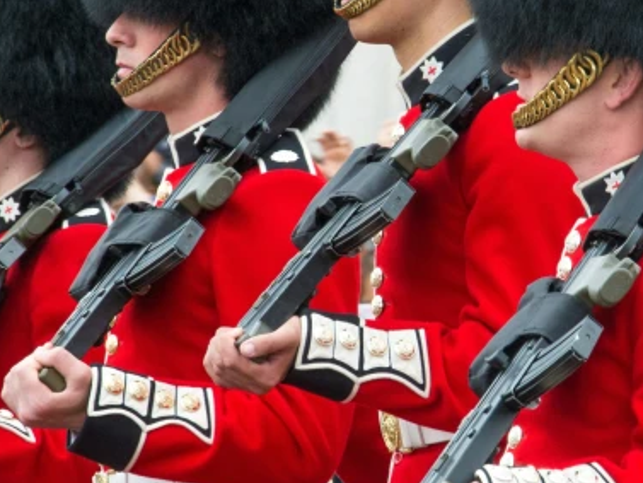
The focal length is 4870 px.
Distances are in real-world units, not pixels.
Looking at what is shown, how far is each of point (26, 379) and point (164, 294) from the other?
3.14 ft

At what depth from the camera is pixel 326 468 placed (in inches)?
299

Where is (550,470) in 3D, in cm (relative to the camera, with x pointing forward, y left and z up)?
(554, -26, -26)

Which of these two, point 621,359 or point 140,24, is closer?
point 621,359

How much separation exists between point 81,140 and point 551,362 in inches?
149

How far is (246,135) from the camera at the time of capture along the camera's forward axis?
25.8 ft

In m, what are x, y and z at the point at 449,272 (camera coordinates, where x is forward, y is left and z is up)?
(7.33, -0.19, -0.05)

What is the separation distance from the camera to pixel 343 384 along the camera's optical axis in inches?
260

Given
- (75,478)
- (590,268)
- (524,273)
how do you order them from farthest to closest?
(75,478) → (524,273) → (590,268)

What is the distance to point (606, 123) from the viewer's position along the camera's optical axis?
6.21 metres

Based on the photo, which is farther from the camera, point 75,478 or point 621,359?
point 75,478

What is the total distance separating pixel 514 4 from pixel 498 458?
633mm

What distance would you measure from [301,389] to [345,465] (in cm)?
179

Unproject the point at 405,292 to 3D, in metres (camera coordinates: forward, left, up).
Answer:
(7.44, -0.13, -0.08)

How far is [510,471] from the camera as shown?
549 centimetres

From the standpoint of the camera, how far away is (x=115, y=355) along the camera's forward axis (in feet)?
26.1

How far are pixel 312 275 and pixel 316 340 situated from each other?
31 centimetres

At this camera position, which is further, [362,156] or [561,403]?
[362,156]

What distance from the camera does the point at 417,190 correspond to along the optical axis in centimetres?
737

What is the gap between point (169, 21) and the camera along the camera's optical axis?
334 inches

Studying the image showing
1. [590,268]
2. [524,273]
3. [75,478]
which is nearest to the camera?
[590,268]

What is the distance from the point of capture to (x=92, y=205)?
901 cm

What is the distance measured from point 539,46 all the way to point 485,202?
59 cm
